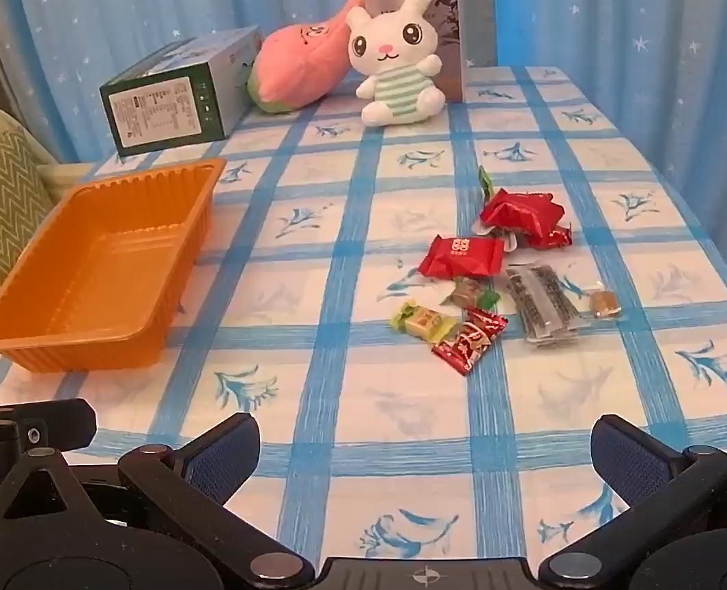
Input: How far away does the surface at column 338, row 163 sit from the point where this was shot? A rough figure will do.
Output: Its depth is about 0.62 m.
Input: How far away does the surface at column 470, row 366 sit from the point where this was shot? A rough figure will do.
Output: Its depth is about 0.36 m.
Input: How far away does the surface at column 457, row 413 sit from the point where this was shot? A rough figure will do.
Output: Its depth is about 0.33 m.
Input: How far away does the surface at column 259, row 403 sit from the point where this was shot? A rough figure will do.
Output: Its depth is about 0.37 m.
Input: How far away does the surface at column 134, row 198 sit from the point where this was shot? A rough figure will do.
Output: Its depth is about 0.56 m.
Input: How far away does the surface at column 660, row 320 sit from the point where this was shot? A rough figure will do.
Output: Its depth is about 0.36 m.
